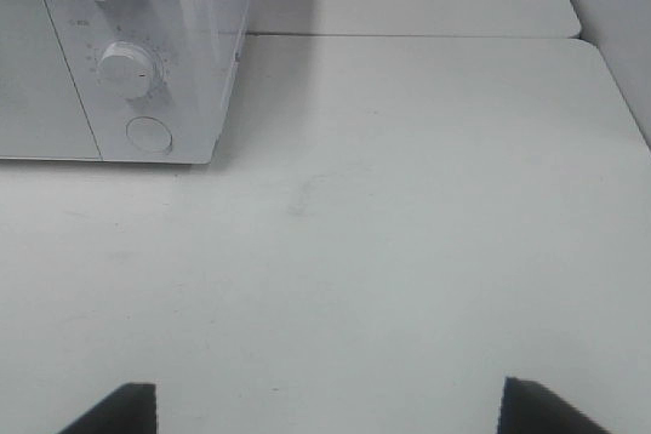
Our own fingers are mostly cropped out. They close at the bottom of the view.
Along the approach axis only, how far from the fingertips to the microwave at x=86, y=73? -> Around 37.9cm.
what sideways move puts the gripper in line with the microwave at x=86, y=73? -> Left 17.2cm.
